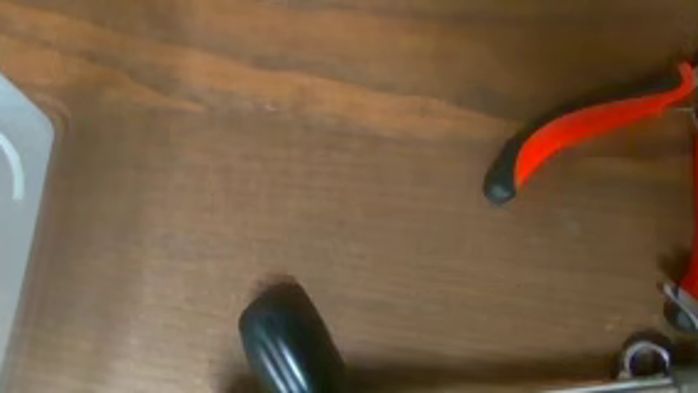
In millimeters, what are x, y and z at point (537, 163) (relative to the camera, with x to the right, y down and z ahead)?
(65, -12, 299)

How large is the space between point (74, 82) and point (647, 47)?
0.216 m

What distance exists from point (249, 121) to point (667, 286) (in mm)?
156

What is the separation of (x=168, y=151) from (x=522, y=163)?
0.426 feet

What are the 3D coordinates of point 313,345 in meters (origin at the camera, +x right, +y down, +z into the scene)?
(-0.014, 0.053, 0.286)

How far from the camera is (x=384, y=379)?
29.6cm

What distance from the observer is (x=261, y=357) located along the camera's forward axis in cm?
27.8

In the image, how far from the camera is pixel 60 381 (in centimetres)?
29.1

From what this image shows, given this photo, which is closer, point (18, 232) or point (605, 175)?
point (18, 232)

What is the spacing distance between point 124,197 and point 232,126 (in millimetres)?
50

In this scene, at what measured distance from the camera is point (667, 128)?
12.20 inches

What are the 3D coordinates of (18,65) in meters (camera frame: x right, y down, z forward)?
(-0.133, -0.054, 0.306)

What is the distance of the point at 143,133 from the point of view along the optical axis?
304 mm

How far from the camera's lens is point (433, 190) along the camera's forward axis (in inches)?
12.00

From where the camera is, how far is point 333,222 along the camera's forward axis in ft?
0.991

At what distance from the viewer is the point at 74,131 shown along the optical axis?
0.996 ft

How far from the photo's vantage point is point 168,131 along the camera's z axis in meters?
0.304

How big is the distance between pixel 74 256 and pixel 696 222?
0.226 m

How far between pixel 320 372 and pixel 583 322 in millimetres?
95

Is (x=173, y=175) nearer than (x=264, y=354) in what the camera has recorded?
No

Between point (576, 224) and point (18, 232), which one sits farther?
point (576, 224)
